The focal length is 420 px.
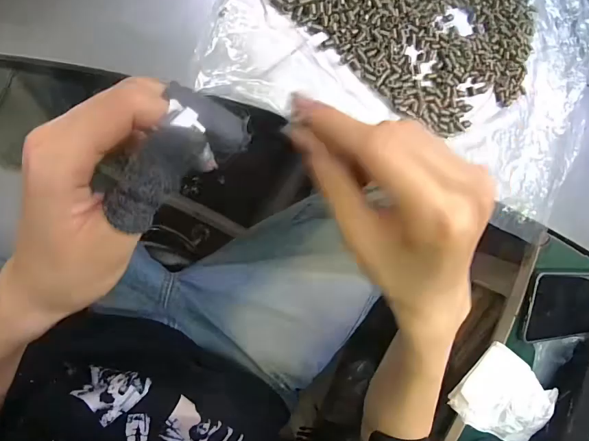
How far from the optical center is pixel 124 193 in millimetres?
159

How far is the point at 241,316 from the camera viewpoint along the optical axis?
46.8cm

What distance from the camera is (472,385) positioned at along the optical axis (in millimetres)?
379

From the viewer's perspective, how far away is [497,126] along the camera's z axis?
0.33m

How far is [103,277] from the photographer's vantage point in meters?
0.18

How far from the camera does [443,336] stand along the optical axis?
25.0cm

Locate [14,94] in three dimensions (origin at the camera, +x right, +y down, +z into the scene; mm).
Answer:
(-292, -147, 366)

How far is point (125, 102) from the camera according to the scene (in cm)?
15.5

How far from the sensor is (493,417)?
38.5 centimetres

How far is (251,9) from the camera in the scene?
266mm

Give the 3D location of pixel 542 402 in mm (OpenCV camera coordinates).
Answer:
(283, 186, 374)

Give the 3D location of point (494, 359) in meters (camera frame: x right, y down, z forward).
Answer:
(0.208, 0.133, 0.377)
